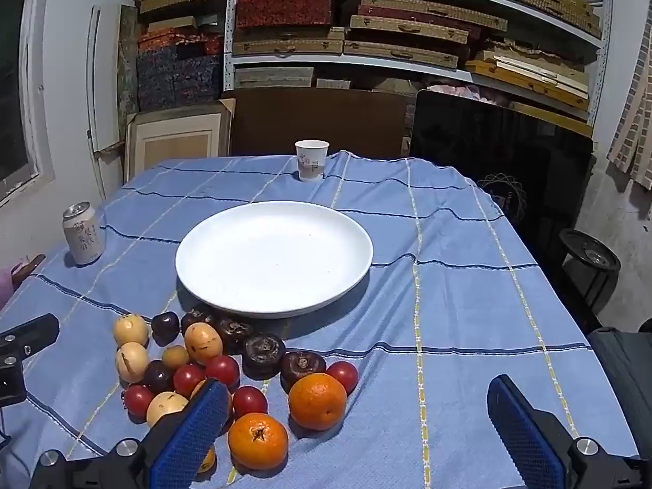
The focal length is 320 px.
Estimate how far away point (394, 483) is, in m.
0.216
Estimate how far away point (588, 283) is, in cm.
139.2
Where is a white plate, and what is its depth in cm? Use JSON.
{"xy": [268, 259], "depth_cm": 42.6}
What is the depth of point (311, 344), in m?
0.327
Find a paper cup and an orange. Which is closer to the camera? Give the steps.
Paper cup: pixel (312, 153), depth ~ 63.4 cm
Orange: pixel (318, 396), depth ~ 23.7 cm
Compare the depths: 23.7 < 63.4
Closer: orange
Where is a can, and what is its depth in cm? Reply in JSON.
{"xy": [85, 223], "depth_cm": 35.7}
